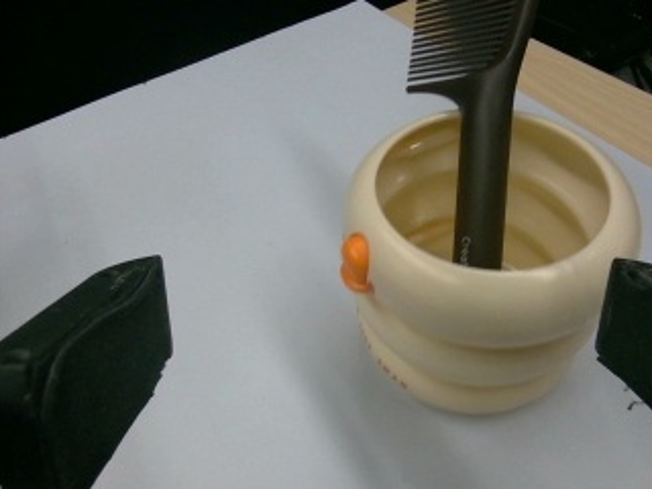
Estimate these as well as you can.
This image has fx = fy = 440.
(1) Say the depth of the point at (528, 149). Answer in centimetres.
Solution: Somewhere near 18.1 centimetres.
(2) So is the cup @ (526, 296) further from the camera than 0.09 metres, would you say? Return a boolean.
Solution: true
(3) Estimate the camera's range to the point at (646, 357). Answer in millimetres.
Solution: 76 millimetres.
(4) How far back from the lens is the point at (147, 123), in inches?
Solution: It's about 15.0 inches away.
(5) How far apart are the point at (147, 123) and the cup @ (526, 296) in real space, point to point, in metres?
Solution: Roughly 0.351 metres.
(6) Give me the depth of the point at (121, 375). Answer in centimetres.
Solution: Roughly 7.0 centimetres from the viewpoint.
